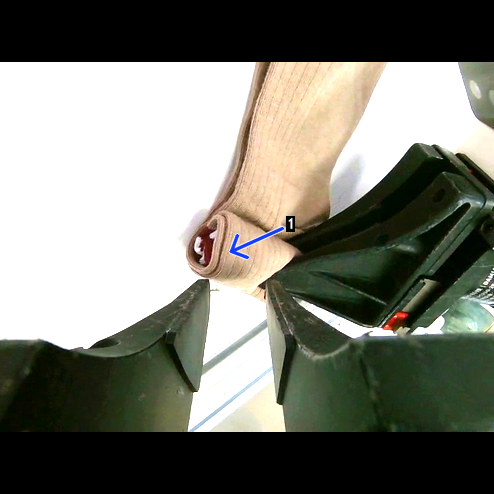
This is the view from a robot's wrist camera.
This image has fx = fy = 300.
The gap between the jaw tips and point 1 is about 2 centimetres.
